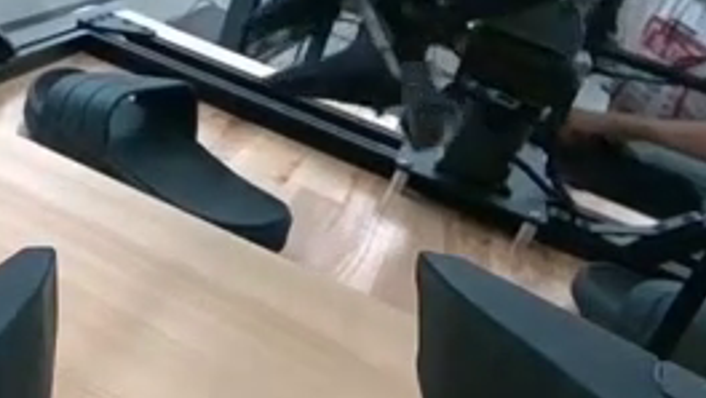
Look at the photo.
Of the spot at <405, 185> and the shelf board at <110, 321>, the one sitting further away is the spot at <405, 185>.
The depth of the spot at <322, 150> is 77.2 cm.
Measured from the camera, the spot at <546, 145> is 77.4 cm away.
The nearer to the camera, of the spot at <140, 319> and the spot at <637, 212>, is the spot at <140, 319>.
